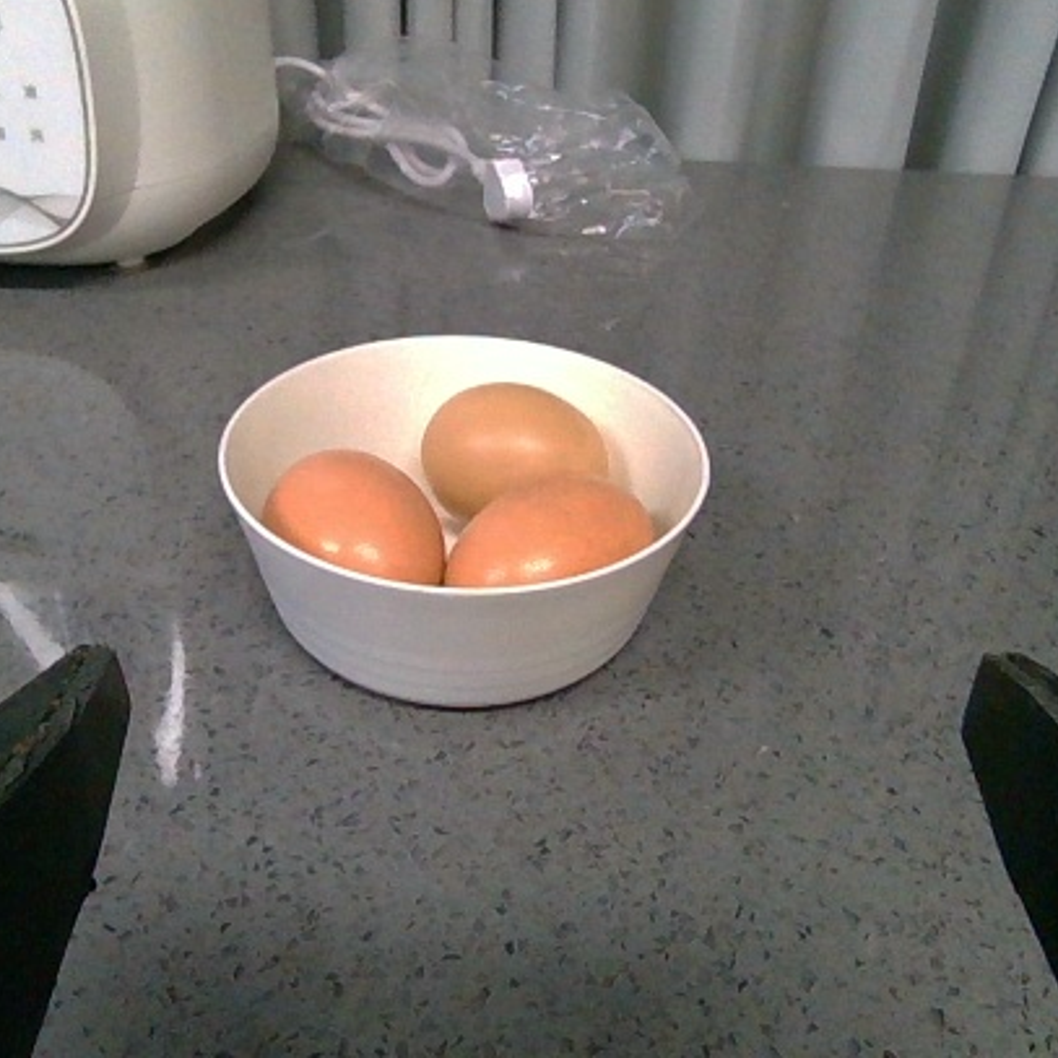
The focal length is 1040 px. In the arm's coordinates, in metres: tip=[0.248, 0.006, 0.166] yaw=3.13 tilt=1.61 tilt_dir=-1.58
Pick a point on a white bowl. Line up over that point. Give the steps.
White bowl: pixel (422, 643)
Spot straight below the gripper: below the image
Gap right in the image ≈ -0.014 m
Gap up in the image ≈ 0.095 m
Image right, in the arm's axes = (cos(yaw), sin(yaw)) = (cos(3.13), sin(3.13)) = (-1.000, 0.012)
Image up, in the arm's axes = (-sin(yaw), cos(yaw)) = (-0.012, -1.000)
Move = gap right · image right + gap up · image up = -0.014 · (-1.000, 0.012) + 0.095 · (-0.012, -1.000) = (0.013, -0.095) m
Target = tip + move = (0.248, 0.006) + (0.013, -0.095) = (0.261, -0.089) m
Length of the move = √(0.013² + (-0.095)²) = 0.096 m
Lined up before the move (within 0.02 m)? 0.096 ≥ 0.02, so no
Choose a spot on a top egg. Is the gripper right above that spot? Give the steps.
Top egg: pixel (503, 435)
Spot straight below the gripper: below the image
Gap right in the image ≈ 0.005 m
Gap up in the image ≈ 0.163 m
Image right, in the arm's axes = (cos(yaw), sin(yaw)) = (cos(3.13), sin(3.13)) = (-1.000, 0.012)
Image up, in the arm's axes = (-sin(yaw), cos(yaw)) = (-0.012, -1.000)
Move = gap right · image right + gap up · image up = 0.005 · (-1.000, 0.012) + 0.163 · (-0.012, -1.000) = (-0.007, -0.163) m
Target = tip + move = (0.248, 0.006) + (-0.007, -0.163) = (0.241, -0.157) m
Length of the move = √((-0.007)² + (-0.163)²) = 0.163 m
Lined up (within 0.02 m)? 0.163 ≥ 0.02, so no
